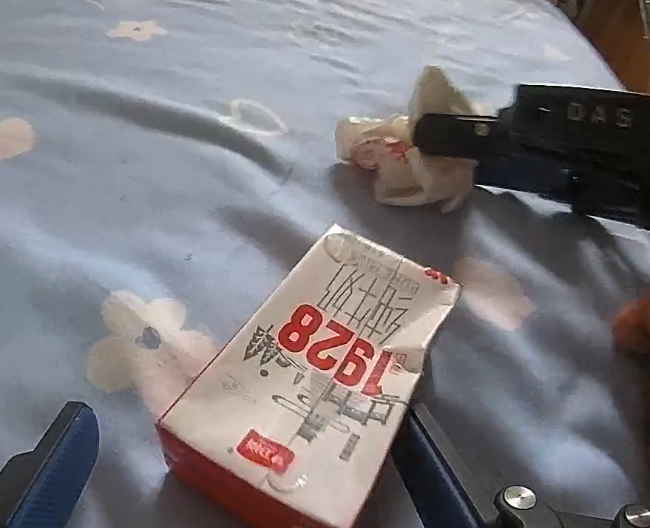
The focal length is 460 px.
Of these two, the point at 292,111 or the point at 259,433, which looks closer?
the point at 259,433

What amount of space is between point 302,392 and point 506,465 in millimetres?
86

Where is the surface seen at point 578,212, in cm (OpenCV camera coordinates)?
(14.7, -3.0, 23.5)

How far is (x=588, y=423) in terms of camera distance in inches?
6.07

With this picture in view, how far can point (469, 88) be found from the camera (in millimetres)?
316

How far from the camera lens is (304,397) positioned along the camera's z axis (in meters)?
0.103

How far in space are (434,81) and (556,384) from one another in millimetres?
134

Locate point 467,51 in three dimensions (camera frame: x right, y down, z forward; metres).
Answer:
(0.135, -0.190, 0.371)

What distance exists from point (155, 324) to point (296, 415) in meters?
0.067

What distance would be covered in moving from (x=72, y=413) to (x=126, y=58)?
0.844 feet

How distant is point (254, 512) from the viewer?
0.322 ft

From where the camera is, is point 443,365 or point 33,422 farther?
point 443,365

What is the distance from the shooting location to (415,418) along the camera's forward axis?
10.6cm

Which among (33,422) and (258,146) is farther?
(258,146)

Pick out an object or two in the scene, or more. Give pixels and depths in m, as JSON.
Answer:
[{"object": "tissue", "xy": [407, 149], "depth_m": 0.195}, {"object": "blue bed sheet", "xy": [88, 91], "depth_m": 0.235}]

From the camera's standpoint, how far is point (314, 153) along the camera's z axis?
23.0 centimetres

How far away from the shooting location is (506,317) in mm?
182

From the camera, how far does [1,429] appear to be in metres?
0.106
